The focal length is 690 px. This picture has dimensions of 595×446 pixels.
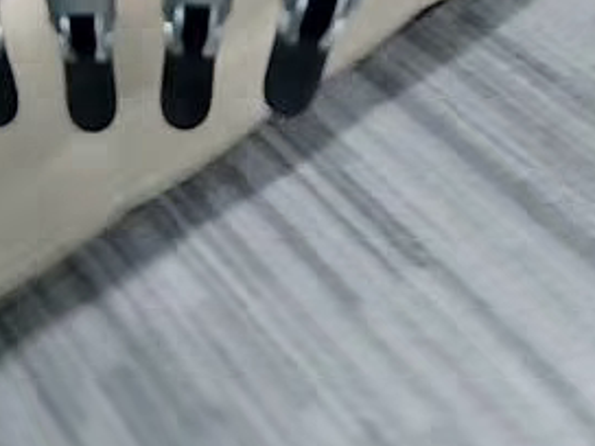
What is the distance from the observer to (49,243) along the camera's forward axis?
57.0 centimetres

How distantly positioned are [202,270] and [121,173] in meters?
0.12

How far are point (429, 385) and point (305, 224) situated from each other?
174 mm

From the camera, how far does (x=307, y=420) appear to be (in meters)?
0.56

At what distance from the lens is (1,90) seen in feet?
0.50

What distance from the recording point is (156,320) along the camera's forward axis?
0.60 meters

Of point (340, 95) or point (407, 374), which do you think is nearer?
point (407, 374)

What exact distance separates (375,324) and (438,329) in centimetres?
5.0

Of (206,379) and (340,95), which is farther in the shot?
(340,95)

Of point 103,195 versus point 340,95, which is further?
point 340,95

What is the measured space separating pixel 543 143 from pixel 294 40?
60.3cm

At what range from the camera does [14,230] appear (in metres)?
0.52

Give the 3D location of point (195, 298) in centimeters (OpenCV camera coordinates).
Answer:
(-9.0, 6.7, 60.8)

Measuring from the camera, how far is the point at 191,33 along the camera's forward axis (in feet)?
0.51

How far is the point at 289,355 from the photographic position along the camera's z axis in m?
0.59

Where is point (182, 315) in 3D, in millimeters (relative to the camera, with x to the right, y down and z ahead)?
(-100, 82, 599)

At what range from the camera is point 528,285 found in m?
0.63

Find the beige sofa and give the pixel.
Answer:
(22, 206)
